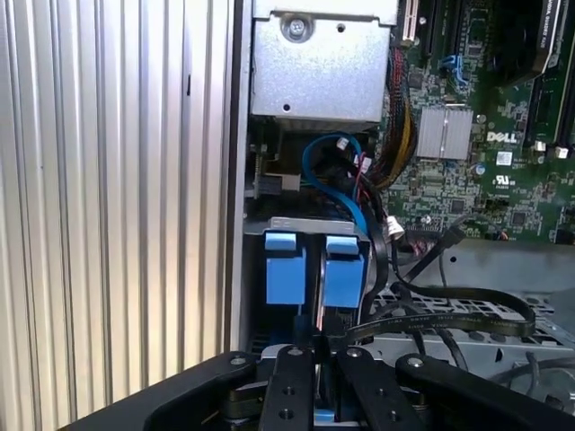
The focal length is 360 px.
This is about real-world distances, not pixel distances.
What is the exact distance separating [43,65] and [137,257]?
0.196 metres

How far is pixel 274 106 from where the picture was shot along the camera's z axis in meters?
0.167

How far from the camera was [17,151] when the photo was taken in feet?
1.100

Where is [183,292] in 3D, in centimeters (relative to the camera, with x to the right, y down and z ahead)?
(-10.6, 7.4, 36.0)

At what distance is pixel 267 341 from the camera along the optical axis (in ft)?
0.933

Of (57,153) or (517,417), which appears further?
(57,153)

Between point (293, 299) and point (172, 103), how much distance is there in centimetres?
23.2

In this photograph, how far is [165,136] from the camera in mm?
335

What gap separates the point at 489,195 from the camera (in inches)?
12.48

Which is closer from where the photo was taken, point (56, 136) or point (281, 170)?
point (281, 170)

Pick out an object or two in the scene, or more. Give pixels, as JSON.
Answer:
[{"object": "grey perforated metal cage", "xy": [466, 336]}, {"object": "flat black ribbon-like cable", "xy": [449, 315]}]

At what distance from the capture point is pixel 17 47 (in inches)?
12.59

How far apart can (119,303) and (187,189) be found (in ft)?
0.455

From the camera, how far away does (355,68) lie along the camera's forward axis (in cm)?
16.4

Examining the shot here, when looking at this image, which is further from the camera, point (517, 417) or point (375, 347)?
point (375, 347)

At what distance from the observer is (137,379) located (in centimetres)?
37.6

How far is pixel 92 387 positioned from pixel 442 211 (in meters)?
0.400

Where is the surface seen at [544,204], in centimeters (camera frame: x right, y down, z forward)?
(23.3, -1.4, 31.8)
